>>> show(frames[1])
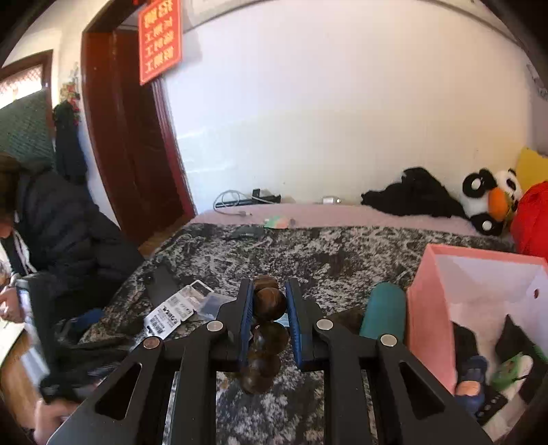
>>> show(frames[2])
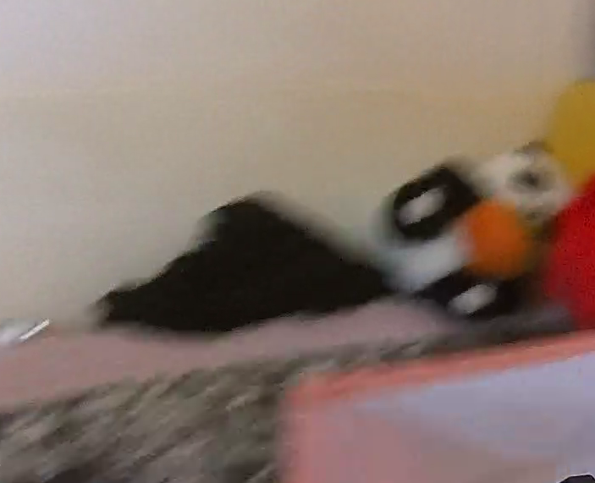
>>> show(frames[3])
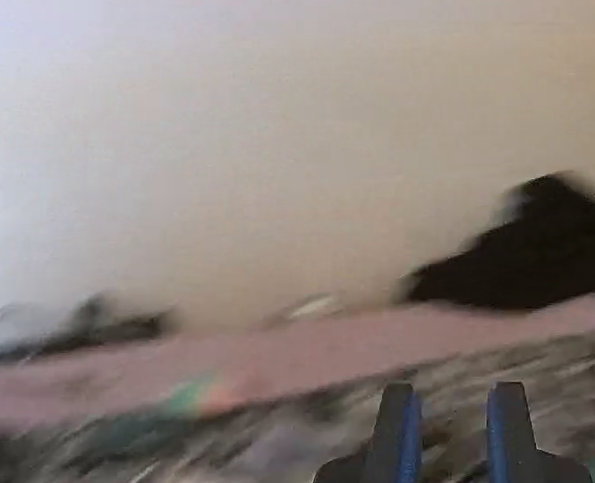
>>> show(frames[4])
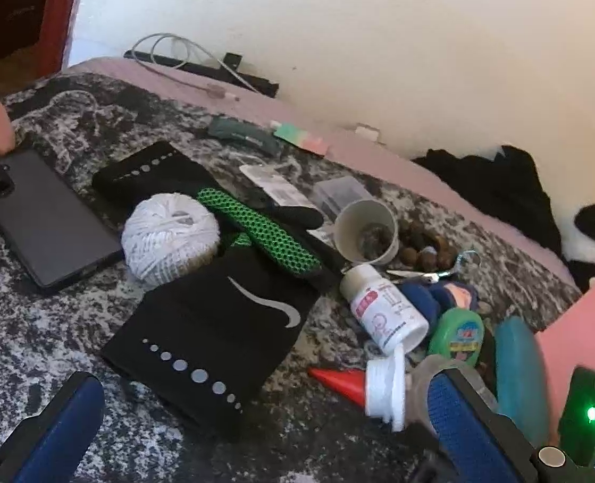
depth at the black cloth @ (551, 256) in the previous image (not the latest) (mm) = 728
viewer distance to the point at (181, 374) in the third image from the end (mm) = 545
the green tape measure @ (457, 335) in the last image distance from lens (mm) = 278
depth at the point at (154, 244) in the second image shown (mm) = 752
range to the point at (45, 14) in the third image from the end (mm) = 614
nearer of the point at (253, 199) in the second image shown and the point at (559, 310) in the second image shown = point at (559, 310) in the second image shown
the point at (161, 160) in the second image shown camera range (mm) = 725
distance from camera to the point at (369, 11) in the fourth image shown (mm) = 521
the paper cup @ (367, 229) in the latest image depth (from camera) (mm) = 329
